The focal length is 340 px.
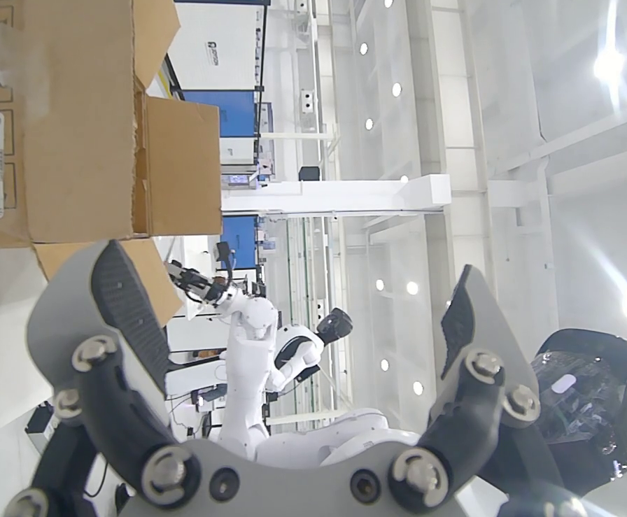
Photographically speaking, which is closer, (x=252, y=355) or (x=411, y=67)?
(x=252, y=355)

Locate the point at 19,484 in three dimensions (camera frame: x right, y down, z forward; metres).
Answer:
(-1.092, 0.846, 1.130)

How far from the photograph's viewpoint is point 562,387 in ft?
1.488

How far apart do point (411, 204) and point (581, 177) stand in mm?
1975

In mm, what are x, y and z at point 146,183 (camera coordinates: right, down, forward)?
(-263, -118, 506)

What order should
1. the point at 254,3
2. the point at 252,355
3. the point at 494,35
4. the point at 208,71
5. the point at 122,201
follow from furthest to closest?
the point at 494,35 > the point at 208,71 > the point at 254,3 > the point at 252,355 > the point at 122,201

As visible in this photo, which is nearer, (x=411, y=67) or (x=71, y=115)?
(x=71, y=115)

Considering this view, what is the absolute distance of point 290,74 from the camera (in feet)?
20.951

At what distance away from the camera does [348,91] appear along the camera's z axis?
6610mm

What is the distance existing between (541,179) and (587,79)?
1.179 meters

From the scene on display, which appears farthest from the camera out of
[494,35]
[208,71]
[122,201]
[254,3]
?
[494,35]

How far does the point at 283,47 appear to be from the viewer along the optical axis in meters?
6.281

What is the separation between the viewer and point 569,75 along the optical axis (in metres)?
3.606

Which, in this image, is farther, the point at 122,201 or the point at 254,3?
the point at 254,3

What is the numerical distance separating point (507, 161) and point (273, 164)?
3.979 metres

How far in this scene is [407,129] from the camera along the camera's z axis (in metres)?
5.530

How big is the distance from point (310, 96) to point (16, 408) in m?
7.011

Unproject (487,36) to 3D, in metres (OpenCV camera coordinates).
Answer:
(2.389, -3.063, 4.487)

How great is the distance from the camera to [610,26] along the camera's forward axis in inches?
122.32

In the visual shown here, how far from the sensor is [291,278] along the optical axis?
23.944 ft

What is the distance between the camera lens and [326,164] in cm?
673.8

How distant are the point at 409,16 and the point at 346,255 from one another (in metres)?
4.297

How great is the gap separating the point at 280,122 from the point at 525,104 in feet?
13.362
